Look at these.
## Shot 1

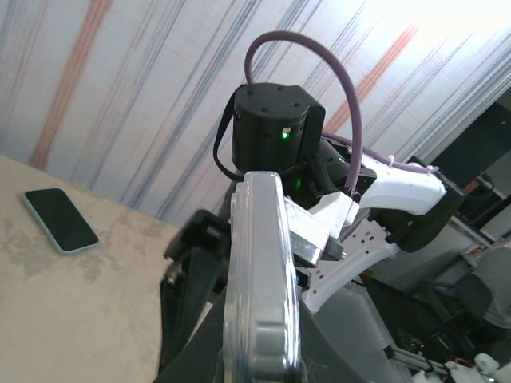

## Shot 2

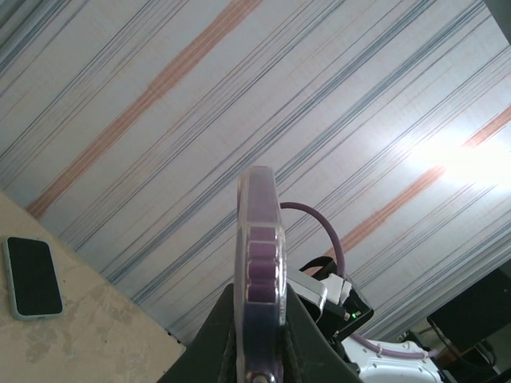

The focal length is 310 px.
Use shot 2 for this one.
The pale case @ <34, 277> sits 0.50 meters from the camera.
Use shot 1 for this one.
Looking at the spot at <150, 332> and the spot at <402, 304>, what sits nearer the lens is the spot at <150, 332>.
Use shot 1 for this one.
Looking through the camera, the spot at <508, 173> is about 2.48 meters away.
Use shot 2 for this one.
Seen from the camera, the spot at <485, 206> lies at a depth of 0.71 meters.
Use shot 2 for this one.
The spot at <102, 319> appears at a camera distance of 0.57 meters.
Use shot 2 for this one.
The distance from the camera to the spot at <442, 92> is 0.64 meters.
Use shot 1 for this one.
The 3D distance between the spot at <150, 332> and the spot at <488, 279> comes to 2.82 meters.
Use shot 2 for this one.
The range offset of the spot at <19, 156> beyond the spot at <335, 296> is 0.42 meters.
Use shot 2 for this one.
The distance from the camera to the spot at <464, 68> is 0.63 meters.
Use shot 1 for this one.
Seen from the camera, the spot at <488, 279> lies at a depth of 2.41 meters.
